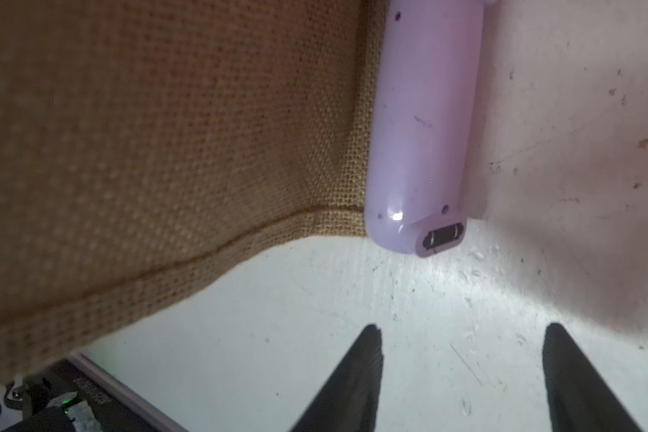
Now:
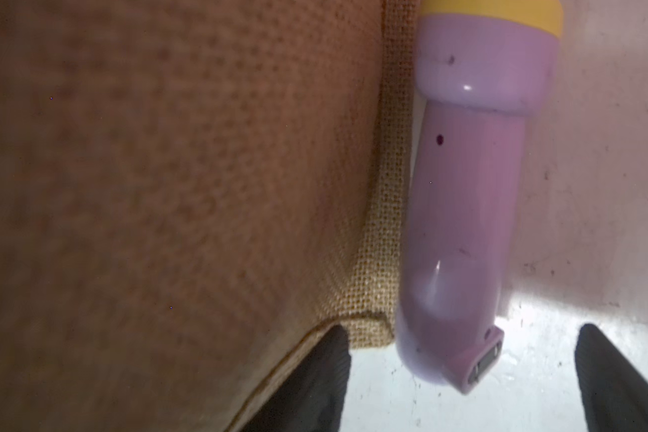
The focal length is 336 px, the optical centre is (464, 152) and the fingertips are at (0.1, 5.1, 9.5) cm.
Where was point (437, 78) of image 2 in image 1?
out of view
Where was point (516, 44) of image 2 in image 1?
out of view
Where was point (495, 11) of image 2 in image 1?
out of view
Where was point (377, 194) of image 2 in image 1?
[363, 101]
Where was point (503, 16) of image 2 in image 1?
out of view
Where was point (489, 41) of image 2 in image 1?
out of view
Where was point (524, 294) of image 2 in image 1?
[488, 193]
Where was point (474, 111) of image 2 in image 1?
out of view
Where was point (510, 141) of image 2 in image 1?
[463, 19]
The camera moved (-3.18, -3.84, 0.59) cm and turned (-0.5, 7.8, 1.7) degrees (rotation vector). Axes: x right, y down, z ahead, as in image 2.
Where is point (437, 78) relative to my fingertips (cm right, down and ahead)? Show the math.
Same point in image 1: out of view, so can't triangulate
Depth ≈ 9.4 cm
Right of the camera ≈ -0.8 cm
Down from the camera ≈ -1.9 cm
From the fingertips = (right, down, depth) - fingertips = (-0.8, -1.9, 9.4) - (0.1, 5.1, 9.5) = (-0.9, -7.0, -0.1) cm
Between the fingers? no
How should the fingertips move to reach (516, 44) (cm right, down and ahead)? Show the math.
Same point in image 1: out of view, so can't triangulate
Depth ≈ 8.9 cm
Right of the camera ≈ 1.4 cm
Down from the camera ≈ -2.7 cm
From the fingertips = (right, down, depth) - fingertips = (1.4, -2.7, 8.9) - (0.1, 5.1, 9.5) = (1.3, -7.8, -0.6) cm
Between the fingers? no
